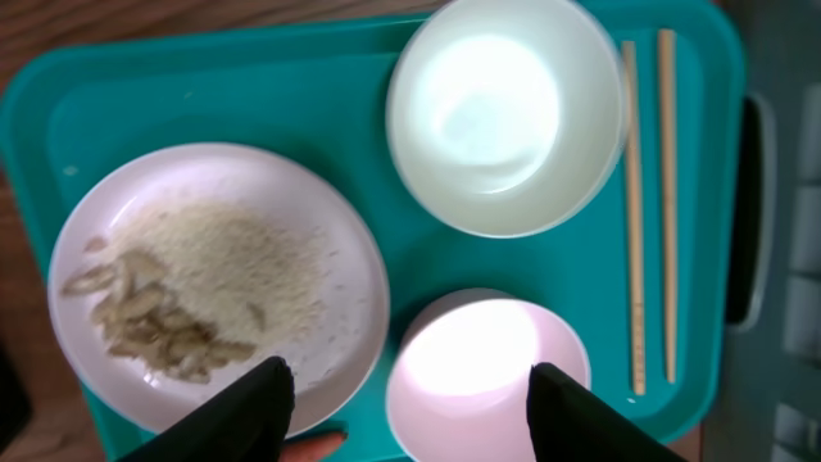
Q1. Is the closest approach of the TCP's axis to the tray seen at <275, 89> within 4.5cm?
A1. no

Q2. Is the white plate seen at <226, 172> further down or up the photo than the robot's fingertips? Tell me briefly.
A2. In the photo, the white plate seen at <226, 172> appears further up.

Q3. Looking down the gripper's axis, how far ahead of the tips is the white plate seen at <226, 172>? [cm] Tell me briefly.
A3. The white plate seen at <226, 172> is 15.2cm ahead.

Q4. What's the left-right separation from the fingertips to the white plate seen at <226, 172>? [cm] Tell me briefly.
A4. Roughly 10.3cm left for the white plate seen at <226, 172>.

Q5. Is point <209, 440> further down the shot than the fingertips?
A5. Yes.

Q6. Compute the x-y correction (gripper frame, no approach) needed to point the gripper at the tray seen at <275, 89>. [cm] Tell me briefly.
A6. It's 7.6cm left and 4.2cm up.

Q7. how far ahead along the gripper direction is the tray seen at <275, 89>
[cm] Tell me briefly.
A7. Estimated 17.3cm.

